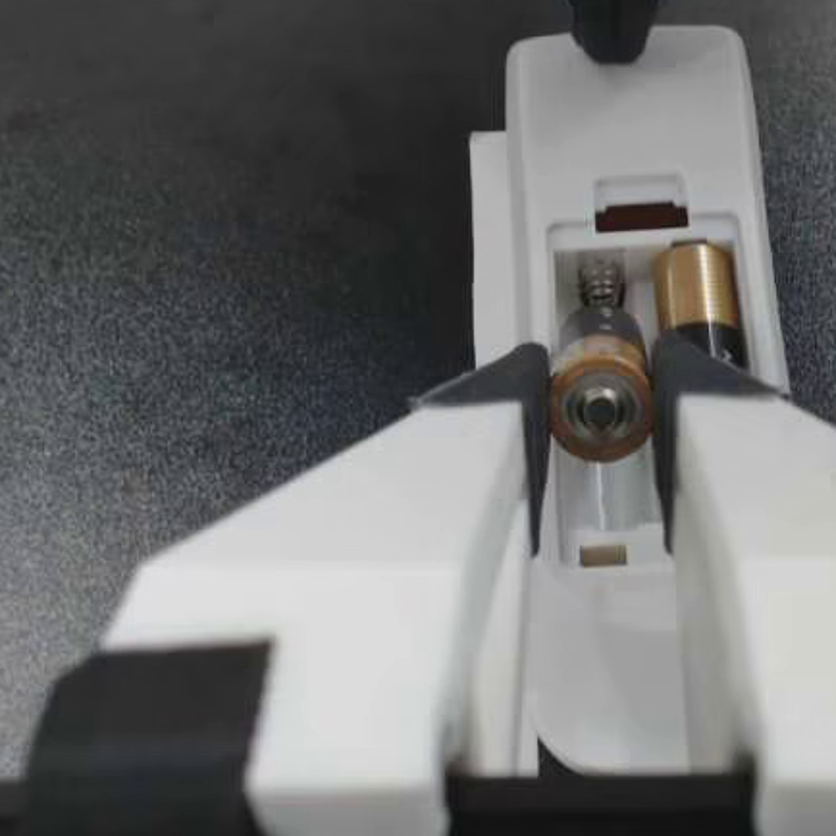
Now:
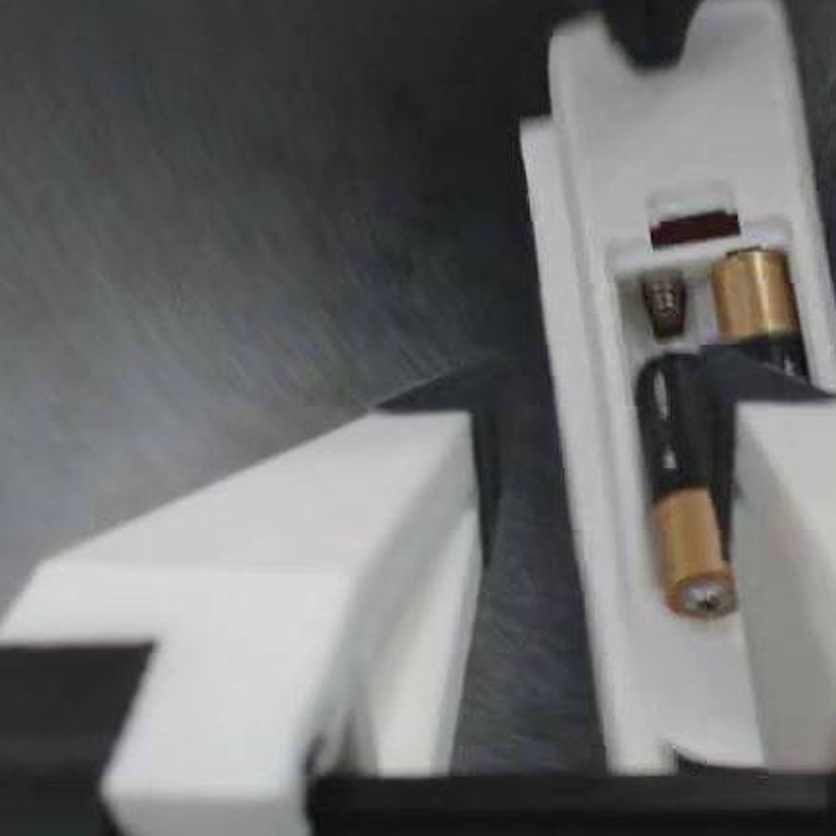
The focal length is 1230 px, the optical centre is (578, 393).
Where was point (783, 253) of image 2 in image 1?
[728, 248]
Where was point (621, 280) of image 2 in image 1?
[560, 259]
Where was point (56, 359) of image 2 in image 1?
out of view
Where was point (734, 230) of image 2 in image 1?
[682, 222]
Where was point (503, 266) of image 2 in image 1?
[436, 262]
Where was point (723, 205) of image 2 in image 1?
[672, 197]
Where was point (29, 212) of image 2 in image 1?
out of view
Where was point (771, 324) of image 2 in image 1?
[711, 315]
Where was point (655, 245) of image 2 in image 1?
[599, 230]
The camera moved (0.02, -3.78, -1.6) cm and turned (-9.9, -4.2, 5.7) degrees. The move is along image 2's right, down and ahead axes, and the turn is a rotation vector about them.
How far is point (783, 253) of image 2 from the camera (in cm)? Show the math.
In image 1: (728, 248)
Lens distortion: small
With the camera's turn undone = (728, 248) rotated by (9.9, 4.2, -5.7) degrees = (801, 3)
Disparity in y = 3 - 253 = -250 px
Pixels from centre = 3 - 393 = -390 px
Depth = (focal length * move down - pixels from centre * move ahead) / disparity = (1230 * (-3.78) - (-390) * (-1.6)) / (-250) = (-4649.4 - 624) / (-250) = -5273.4 / (-250) = 21.1 cm
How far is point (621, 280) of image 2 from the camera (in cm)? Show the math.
In image 1: (560, 259)
Lens distortion: small
With the camera's turn undone = (560, 259) rotated by (9.9, 4.2, -5.7) degrees = (627, 36)
Disparity in y = 36 - 280 = -244 px
Pixels from centre = 36 - 393 = -357 px
Depth = (focal length * move down - pixels from centre * move ahead) / disparity = (1230 * (-3.78) - (-357) * (-1.6)) / (-244) = (-4649.4 - 571.2) / (-244) = -5220.6 / (-244) = 21.4 cm
